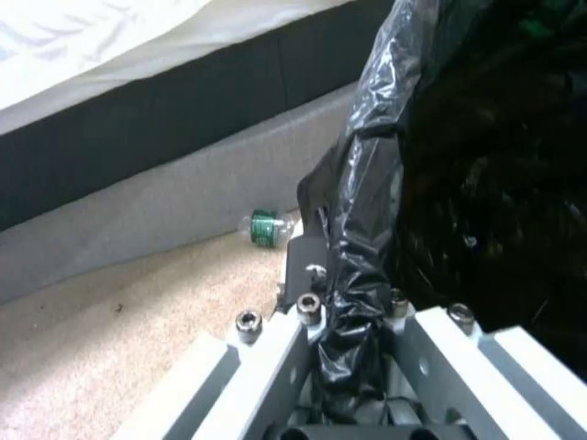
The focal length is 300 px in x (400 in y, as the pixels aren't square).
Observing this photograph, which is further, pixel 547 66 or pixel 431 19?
pixel 547 66

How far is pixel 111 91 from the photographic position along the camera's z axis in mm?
479

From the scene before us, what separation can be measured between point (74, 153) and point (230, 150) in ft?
0.880

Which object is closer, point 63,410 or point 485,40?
point 485,40

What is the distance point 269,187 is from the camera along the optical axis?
665mm

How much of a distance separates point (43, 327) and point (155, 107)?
0.419 meters

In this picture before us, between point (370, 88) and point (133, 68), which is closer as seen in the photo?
point (370, 88)

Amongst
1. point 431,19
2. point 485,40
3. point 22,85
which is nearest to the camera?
point 431,19

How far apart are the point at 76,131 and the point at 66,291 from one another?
32.0cm

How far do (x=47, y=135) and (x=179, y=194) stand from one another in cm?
22.6

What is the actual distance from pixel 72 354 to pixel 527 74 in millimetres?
704

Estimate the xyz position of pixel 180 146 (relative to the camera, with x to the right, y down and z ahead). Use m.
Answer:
(-0.215, -0.117, 0.569)

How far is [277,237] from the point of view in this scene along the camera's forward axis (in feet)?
2.062

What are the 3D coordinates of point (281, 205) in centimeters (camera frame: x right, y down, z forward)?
(-2.5, -3.9, 69.8)

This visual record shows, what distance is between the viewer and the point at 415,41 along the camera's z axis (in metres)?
0.101

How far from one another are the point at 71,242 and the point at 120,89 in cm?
32.1

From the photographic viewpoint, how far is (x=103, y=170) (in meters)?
0.529

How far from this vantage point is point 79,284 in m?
0.659

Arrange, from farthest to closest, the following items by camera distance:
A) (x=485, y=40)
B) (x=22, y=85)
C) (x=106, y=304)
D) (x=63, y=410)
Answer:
(x=106, y=304) > (x=63, y=410) > (x=22, y=85) > (x=485, y=40)

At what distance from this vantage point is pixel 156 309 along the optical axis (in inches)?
23.18

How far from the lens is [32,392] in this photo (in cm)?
50.6

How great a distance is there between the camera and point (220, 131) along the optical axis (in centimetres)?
58.5

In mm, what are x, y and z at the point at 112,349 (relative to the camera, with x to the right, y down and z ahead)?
(-331, 170, 541)
